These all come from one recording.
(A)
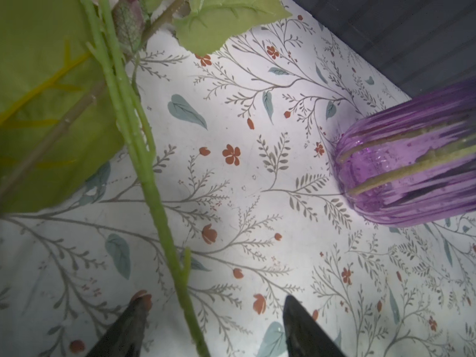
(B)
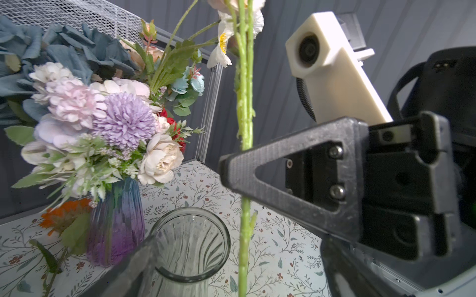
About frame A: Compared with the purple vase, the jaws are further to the left in the image.
